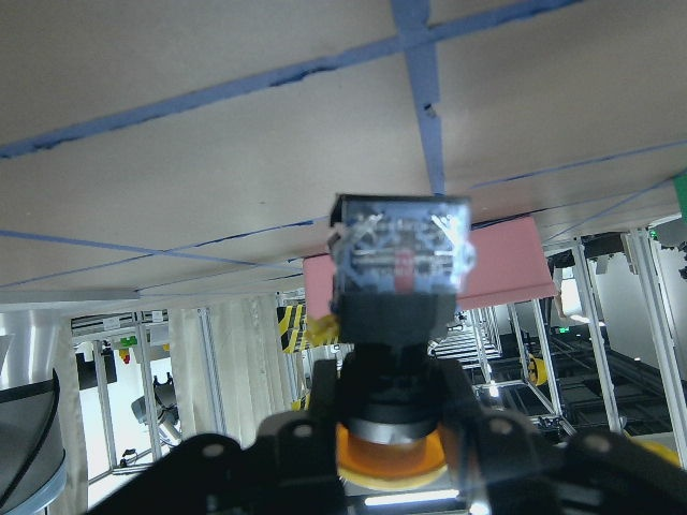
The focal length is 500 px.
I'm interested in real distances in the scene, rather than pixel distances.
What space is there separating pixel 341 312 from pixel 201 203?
0.618 feet

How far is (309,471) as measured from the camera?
8.7 cm

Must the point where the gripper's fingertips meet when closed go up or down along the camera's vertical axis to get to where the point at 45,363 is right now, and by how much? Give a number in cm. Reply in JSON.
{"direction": "down", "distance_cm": 9.1}

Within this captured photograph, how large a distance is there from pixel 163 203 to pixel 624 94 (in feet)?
0.78

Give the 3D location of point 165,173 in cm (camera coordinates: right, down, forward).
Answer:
(-8.5, -3.7, 22.8)

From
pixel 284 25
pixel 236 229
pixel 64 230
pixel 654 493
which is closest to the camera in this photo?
pixel 654 493

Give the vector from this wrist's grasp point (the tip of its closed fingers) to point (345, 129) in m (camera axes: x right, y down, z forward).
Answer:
(-0.014, -0.092, 0.053)

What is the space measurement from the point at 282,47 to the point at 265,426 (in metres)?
0.10

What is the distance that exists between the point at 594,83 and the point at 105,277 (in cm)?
47.8

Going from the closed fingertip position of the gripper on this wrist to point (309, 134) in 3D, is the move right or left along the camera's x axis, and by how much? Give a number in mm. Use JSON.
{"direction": "left", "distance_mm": 29}

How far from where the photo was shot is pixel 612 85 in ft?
0.70

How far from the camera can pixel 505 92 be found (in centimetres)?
20.3

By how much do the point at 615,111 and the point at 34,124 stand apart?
0.25 m

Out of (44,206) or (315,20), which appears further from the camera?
(44,206)

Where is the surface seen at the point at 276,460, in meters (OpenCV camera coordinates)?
(-0.015, 0.040, 0.097)

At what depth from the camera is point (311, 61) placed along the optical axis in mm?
150

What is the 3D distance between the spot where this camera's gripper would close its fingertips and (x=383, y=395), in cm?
3.0

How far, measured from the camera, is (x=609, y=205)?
2.150 feet

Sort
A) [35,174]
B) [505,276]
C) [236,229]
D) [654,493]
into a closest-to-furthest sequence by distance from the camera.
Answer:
[654,493] → [35,174] → [236,229] → [505,276]

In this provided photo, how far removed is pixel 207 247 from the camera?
443 mm

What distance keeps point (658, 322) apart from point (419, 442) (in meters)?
1.29

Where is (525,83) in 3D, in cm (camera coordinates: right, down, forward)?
(6.8, -6.8, 19.6)

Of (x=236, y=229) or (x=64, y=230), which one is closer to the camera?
(x=64, y=230)

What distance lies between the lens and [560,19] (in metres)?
0.15

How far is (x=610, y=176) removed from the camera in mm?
437

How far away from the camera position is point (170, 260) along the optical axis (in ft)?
1.56

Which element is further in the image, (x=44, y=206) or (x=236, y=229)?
(x=236, y=229)
